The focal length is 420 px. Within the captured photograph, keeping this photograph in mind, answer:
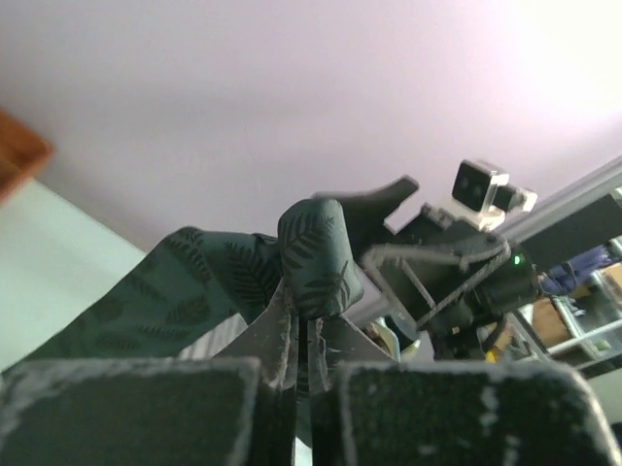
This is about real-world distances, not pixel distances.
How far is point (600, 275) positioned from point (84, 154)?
3626mm

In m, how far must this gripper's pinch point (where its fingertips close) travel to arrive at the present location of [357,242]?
0.27

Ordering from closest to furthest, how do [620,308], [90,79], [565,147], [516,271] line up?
[516,271] < [90,79] < [565,147] < [620,308]

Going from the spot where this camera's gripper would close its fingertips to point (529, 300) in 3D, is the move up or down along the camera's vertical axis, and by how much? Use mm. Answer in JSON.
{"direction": "down", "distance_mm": 47}

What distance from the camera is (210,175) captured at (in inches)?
28.63

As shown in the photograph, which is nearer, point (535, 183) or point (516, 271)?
point (516, 271)

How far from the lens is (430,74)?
610 millimetres

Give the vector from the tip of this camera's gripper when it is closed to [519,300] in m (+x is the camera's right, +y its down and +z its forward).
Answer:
(0.202, 0.047, 0.249)

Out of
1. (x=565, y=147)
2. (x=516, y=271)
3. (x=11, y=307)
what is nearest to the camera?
(x=516, y=271)

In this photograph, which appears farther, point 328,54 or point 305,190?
point 305,190

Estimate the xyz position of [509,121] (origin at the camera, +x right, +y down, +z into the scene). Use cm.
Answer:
(31.2, -17.4, 65.1)

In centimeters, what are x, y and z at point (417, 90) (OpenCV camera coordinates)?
(16.0, -21.4, 62.5)

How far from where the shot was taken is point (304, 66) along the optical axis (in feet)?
2.00

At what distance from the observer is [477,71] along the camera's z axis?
60.6 centimetres

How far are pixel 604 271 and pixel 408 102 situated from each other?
3.32 metres

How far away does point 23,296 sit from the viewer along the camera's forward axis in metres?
0.59

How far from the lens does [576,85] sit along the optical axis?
0.61m

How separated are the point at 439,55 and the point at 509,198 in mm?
314

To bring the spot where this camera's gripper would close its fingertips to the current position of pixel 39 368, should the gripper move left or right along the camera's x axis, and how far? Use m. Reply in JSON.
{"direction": "left", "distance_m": 0.020}

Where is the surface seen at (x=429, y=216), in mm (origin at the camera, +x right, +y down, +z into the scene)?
(113, -15, 400)

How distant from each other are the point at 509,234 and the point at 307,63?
18.78 inches

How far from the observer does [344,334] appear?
90mm

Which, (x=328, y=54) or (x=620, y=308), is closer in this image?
(x=328, y=54)

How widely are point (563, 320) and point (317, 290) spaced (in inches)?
147.02

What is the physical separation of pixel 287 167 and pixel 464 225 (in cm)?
40.1

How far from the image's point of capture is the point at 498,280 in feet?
1.30

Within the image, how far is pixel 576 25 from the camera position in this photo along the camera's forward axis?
1.853 ft
